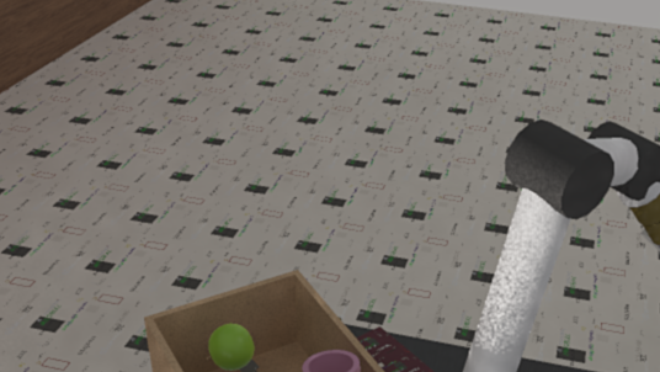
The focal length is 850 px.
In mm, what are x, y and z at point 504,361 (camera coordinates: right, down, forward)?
(245, 247, 1173)

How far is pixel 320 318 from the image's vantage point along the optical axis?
1.554 metres

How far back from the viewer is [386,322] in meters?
2.943

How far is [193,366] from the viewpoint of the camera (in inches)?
63.17

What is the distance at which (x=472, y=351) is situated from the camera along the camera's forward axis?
1.206 meters

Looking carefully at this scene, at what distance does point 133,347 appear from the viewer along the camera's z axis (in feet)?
9.312

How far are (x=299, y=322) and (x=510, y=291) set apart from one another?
61.8 cm

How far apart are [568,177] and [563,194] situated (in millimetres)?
22

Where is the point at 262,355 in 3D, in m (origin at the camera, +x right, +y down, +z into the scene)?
(-0.132, 0.333, 1.669)

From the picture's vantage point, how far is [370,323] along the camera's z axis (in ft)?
9.639

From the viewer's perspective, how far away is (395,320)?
2949 mm

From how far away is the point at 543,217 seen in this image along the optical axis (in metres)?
1.087

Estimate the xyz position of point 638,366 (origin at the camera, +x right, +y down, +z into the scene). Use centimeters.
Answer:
(102.5, 59.9, 273.7)

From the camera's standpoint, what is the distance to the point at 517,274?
112.4 cm
